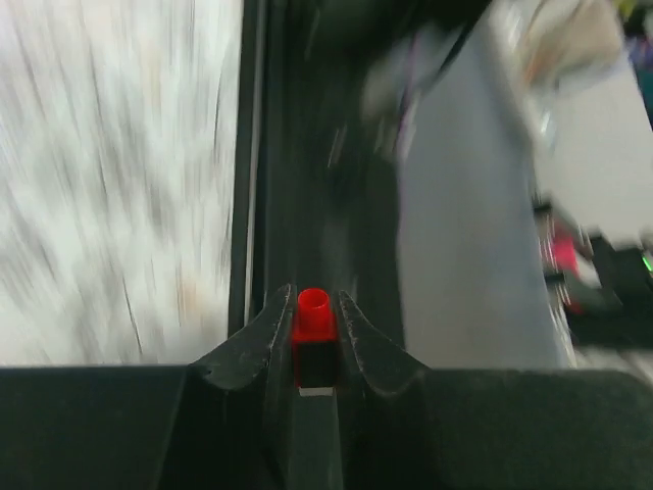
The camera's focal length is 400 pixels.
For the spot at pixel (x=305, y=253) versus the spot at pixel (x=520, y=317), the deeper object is the spot at pixel (x=520, y=317).
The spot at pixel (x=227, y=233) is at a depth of 7 inches.
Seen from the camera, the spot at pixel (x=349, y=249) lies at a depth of 10 inches.
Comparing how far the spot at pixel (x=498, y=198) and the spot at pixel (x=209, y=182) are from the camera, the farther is the spot at pixel (x=498, y=198).
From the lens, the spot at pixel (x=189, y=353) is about 6 inches away.
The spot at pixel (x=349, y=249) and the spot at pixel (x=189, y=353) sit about 5 inches from each other.
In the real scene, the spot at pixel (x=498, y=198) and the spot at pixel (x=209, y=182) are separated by 17 inches, point to point.
